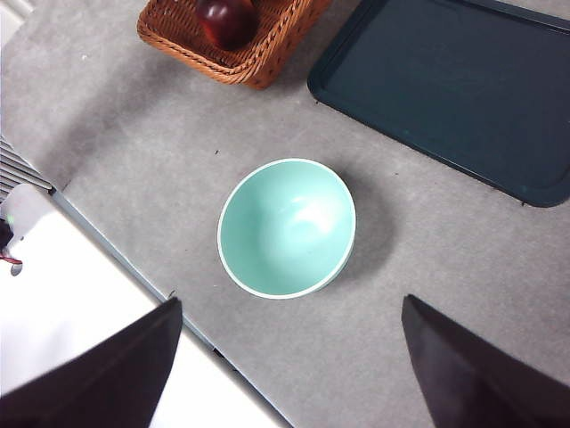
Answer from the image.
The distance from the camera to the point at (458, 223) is 335 millimeters.
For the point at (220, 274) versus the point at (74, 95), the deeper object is the point at (74, 95).
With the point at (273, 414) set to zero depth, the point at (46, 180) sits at 186 millimeters.
